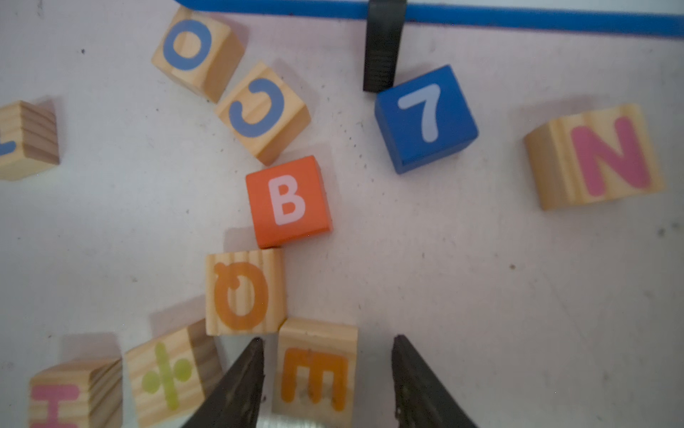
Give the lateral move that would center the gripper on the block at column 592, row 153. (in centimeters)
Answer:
right: 9.3 centimeters
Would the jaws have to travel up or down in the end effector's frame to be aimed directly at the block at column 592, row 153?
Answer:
up
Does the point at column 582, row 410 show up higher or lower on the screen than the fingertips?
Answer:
lower
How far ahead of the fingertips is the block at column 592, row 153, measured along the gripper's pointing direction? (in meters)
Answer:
approximately 0.025 meters
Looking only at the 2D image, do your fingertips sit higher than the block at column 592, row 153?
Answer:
no
